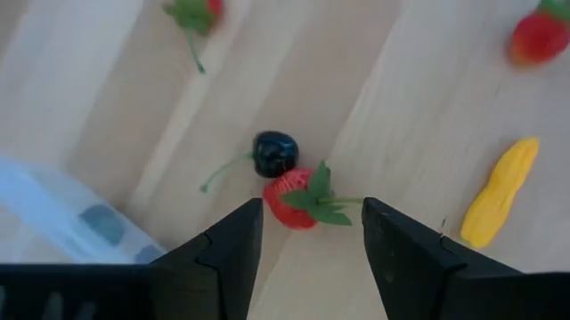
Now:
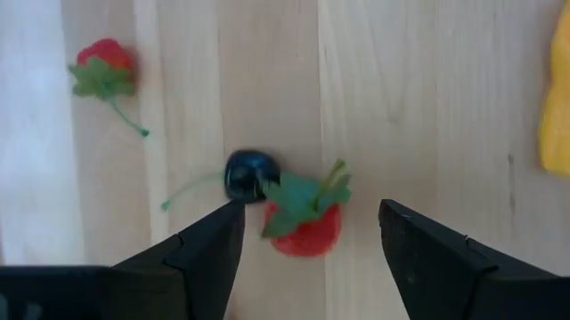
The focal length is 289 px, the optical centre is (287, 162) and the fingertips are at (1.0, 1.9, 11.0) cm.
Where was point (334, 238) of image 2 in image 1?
[311, 226]
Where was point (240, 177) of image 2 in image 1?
[269, 153]
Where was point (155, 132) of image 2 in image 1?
[208, 73]
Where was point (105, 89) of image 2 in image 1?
[189, 19]
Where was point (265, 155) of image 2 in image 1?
[294, 142]
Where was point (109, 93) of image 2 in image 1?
[190, 23]
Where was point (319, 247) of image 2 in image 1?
[295, 224]
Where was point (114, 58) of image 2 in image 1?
[210, 1]
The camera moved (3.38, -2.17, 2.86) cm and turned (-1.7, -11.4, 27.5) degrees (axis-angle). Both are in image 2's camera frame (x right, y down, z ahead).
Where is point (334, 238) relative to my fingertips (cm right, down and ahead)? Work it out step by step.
In image 1: (311, 226)
Lens distortion: small
Corrected for the turn = (311, 226) rotated by (1.7, 11.4, -27.5) degrees = (395, 187)
Parallax in x = 395 - 334 = 61 px
Pixels from centre = 395 - 287 = 108 px
Depth = (focal length × move right - pixels from centre × move ahead) / parallax = (289 × 3.38 - 108 × 2.86) / 61 = (976.82 - 308.88) / 61 = 667.94 / 61 = 10.9 cm
Right of the camera = (x - centre x) × depth / focal length = (334 - 287) × 10.9 / 289 = 1.8 cm
Down from the camera = (y - centre y) × depth / focal length = (238 - 162) × 10.9 / 289 = 2.9 cm
From the fingertips = (right, down, depth) - fingertips = (1.8, 2.9, 10.9) - (1.0, 1.9, 11.0) = (0.8, 1.0, -0.1) cm
Would the fingertips close on that exact spot? yes
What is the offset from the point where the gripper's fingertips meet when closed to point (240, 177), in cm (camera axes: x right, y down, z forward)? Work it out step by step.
In image 1: (269, 153)
Lens distortion: small
Corrected for the turn = (269, 153) rotated by (1.7, 11.4, -27.5) degrees = (320, 140)
Parallax in x = 320 - 240 = 80 px
Pixels from centre = 320 - 287 = 33 px
Depth = (focal length × move right - pixels from centre × move ahead) / parallax = (289 × 3.38 - 33 × 2.86) / 80 = (976.82 - 94.38) / 80 = 882.44 / 80 = 11.0 cm
Right of the camera = (x - centre x) × depth / focal length = (240 - 287) × 11.0 / 289 = -1.8 cm
Down from the camera = (y - centre y) × depth / focal length = (177 - 162) × 11.0 / 289 = 0.6 cm
From the fingertips = (right, down, depth) - fingertips = (-1.8, 0.6, 11.0) - (1.0, 1.9, 11.0) = (-2.8, -1.3, 0.0) cm
Would the fingertips close on that exact spot? maybe
